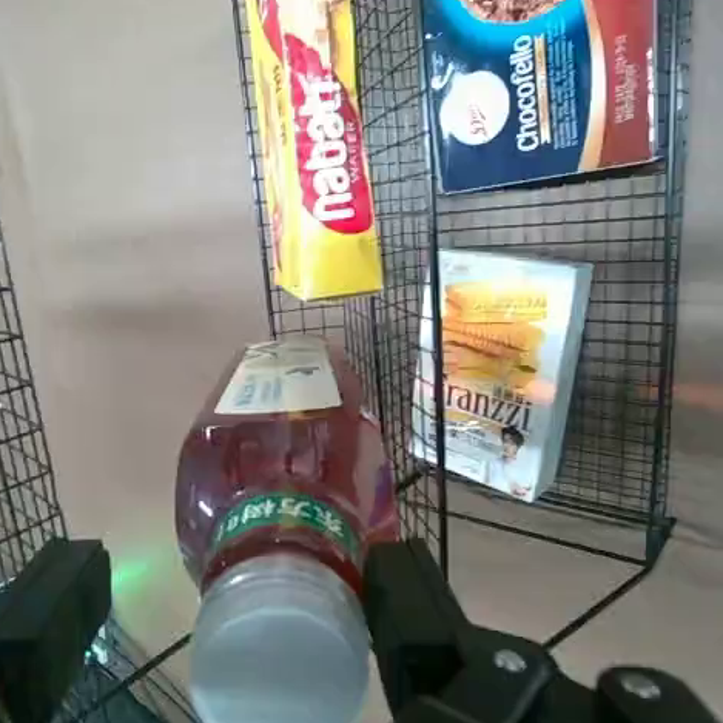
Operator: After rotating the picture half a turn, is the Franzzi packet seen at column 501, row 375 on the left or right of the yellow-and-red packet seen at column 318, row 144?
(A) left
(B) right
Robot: (A) left
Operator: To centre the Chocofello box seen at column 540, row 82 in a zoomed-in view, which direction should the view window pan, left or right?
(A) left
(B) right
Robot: (B) right
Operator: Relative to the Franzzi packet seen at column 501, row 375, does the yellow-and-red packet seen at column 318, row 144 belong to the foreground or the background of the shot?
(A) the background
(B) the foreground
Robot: (B) the foreground
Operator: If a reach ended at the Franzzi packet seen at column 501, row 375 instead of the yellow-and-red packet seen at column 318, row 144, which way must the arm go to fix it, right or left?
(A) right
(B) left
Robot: (B) left
